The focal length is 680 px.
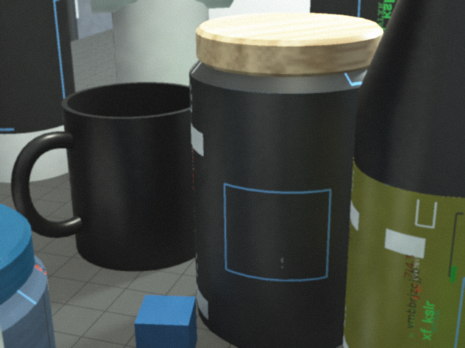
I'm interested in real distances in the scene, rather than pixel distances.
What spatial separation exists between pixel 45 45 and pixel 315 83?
30.2 centimetres

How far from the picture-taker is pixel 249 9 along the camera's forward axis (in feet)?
3.964

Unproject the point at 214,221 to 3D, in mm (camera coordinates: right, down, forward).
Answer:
(-8, 21, 302)

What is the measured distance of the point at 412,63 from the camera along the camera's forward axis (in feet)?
0.655

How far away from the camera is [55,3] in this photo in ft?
1.670

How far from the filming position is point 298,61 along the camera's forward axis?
26.5 centimetres

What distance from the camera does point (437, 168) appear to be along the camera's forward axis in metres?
0.200

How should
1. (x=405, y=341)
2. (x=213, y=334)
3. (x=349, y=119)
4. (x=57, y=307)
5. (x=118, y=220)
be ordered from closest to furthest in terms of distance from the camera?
(x=405, y=341) < (x=349, y=119) < (x=213, y=334) < (x=57, y=307) < (x=118, y=220)

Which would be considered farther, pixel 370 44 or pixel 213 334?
pixel 213 334

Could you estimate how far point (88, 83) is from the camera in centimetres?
84.7

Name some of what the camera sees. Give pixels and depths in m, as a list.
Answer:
- jar (275, 173): 0.278 m
- mug (121, 175): 0.374 m

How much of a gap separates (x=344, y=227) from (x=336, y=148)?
3.8 centimetres

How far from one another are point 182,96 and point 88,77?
47.6 centimetres

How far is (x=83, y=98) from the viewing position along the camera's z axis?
0.422 m

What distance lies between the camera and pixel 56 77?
522mm

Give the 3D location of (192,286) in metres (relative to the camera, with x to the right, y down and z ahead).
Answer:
(-0.022, 0.063, 0.380)

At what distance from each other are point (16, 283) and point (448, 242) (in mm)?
136

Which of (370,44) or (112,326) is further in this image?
(112,326)
